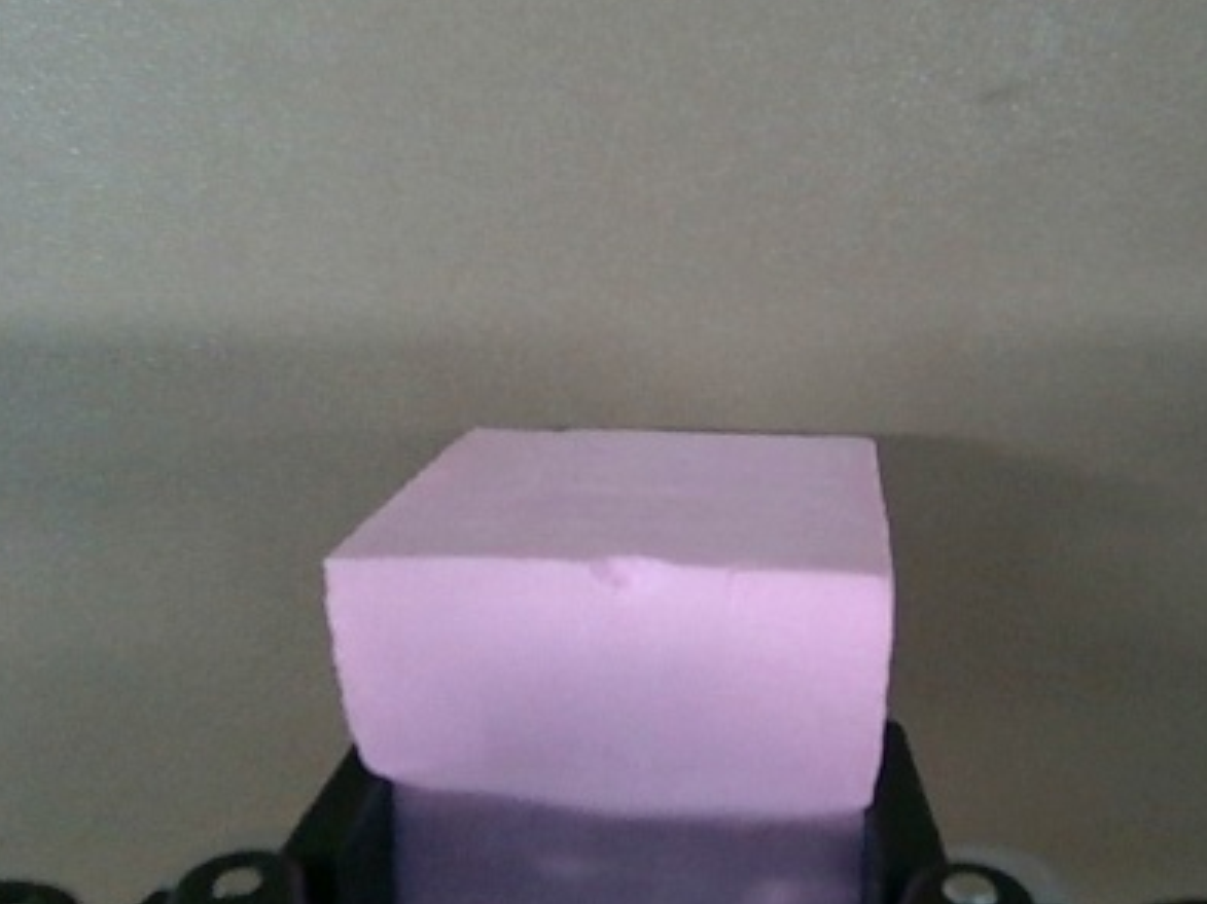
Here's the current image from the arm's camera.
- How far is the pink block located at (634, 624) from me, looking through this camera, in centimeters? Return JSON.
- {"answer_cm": 12.7}
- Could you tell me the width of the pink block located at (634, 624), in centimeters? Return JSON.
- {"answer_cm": 6.0}
